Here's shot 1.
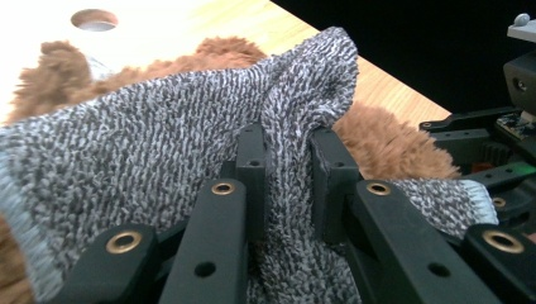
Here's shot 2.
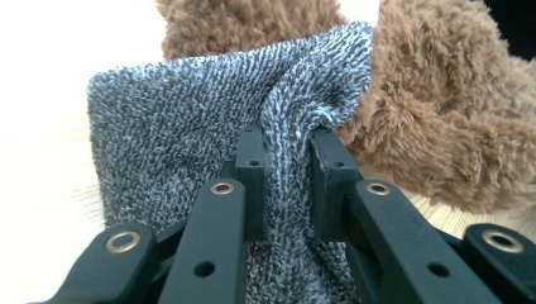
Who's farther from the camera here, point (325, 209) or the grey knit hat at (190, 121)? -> The grey knit hat at (190, 121).
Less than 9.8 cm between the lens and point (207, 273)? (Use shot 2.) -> Yes.
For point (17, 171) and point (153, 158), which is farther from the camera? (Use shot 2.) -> Point (17, 171).
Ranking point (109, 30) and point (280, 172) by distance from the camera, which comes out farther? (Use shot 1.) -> Point (109, 30).
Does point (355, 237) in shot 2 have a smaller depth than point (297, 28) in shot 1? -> Yes.
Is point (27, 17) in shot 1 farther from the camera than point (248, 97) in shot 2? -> Yes.
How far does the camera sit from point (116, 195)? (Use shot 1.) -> 9.4 cm.
